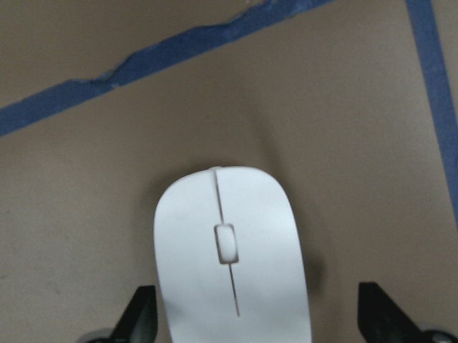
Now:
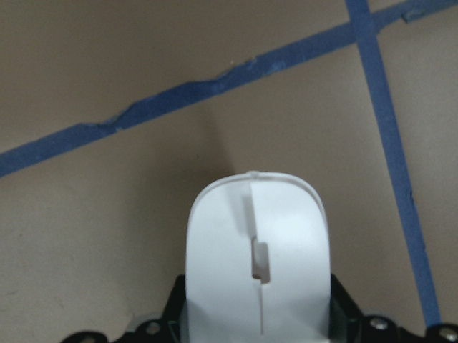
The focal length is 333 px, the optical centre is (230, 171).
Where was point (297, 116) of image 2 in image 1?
[326, 67]
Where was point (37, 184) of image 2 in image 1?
[24, 152]
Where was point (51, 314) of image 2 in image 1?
[46, 301]
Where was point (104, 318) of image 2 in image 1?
[106, 306]
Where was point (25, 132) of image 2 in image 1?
[7, 91]
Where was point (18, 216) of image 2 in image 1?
[5, 190]
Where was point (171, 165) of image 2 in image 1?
[177, 128]
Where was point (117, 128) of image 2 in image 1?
[113, 85]
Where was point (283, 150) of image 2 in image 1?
[309, 108]
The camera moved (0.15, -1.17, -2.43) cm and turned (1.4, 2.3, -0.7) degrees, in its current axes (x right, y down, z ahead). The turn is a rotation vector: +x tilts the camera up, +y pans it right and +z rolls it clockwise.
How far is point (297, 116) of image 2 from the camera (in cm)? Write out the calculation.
Same point in image 1: (326, 67)
Lens distortion: small
Without the rotation = (326, 67) rotated by (-1.4, -2.3, 0.7) degrees = (312, 78)
Parallax in y = 78 - 116 = -38 px
Pixels from centre = 78 - 171 = -93 px
Depth = (focal length · move down - pixels from centre · move ahead) / parallax = (333 · (-1.17) - (-93) · (-2.43)) / (-38) = (-389.61 - 225.99) / (-38) = -615.6 / (-38) = 16.2 cm
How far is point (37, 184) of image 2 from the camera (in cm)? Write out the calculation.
Same point in image 1: (24, 152)
Lens distortion: small
Without the rotation = (24, 152) rotated by (-1.4, -2.3, 0.7) degrees = (6, 157)
Parallax in x = 6 - 37 = -31 px
Pixels from centre = 6 - 230 = -224 px
Depth = (focal length · move right - pixels from centre · move ahead) / parallax = (333 · 0.15 - (-224) · (-2.43)) / (-31) = (49.95 - 544.32) / (-31) = -494.37 / (-31) = 15.9 cm
